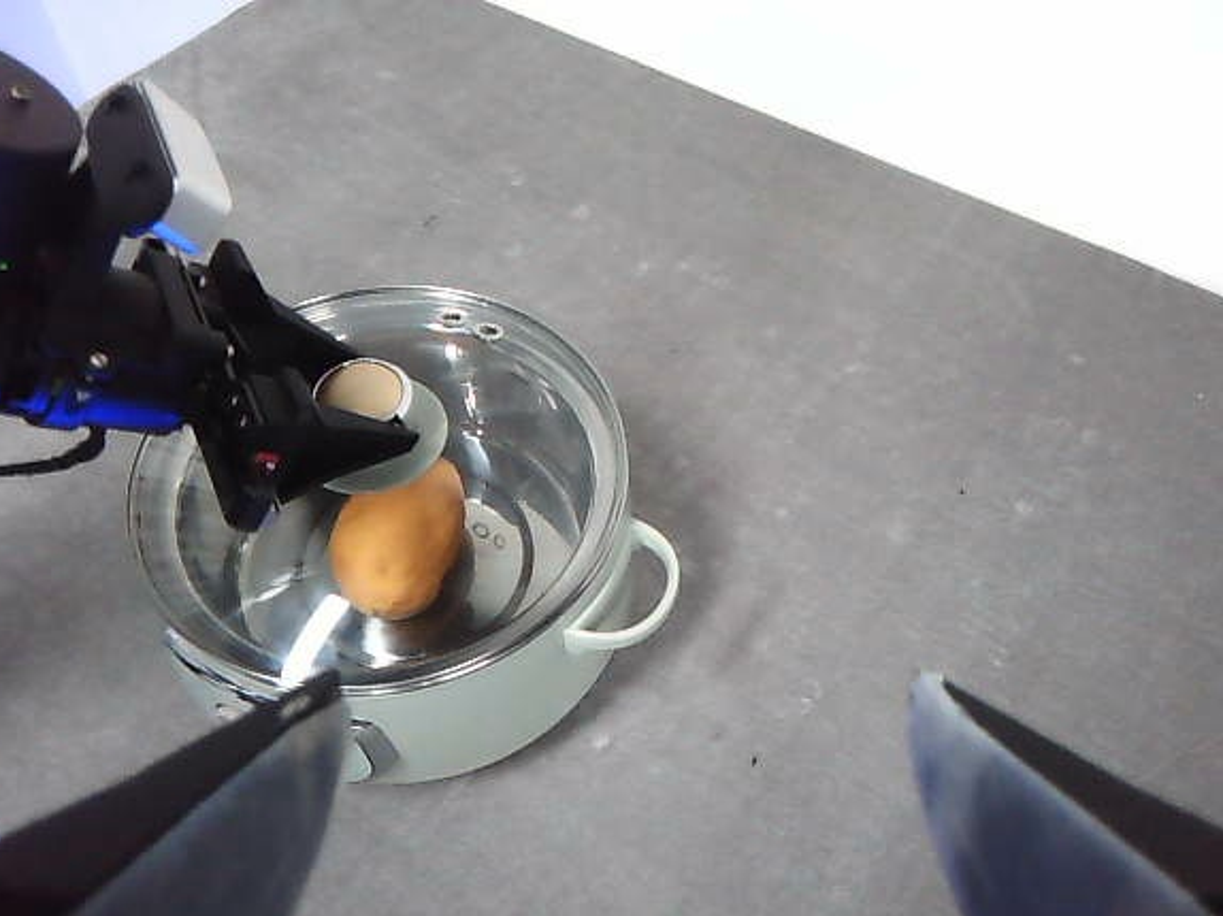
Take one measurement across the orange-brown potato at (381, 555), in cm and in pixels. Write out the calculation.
Physical size: about 7.1 cm
Edges: (336, 575), (463, 521)
Size in the image = sqrt((463 - 336)^2 + (575 - 521)^2) = 138 px
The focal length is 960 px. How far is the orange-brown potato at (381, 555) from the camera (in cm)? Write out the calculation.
Distance from the camera = focal length * physical size / size in the image = 960 * 7.1 / 138 = 49.4 cm
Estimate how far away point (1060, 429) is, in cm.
67.2
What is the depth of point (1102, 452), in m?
0.662
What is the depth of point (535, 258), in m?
0.752
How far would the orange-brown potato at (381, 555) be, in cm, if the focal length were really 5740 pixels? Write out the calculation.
Distance from the camera = focal length * physical size / size in the image = 5740 * 7.1 / 138 = 295.3 cm
